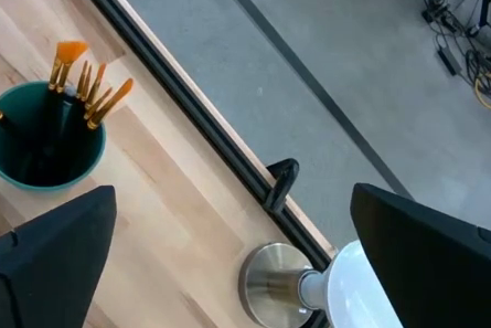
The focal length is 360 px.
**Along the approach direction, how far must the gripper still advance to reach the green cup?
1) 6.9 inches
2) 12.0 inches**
1

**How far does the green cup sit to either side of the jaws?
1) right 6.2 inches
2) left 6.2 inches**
2

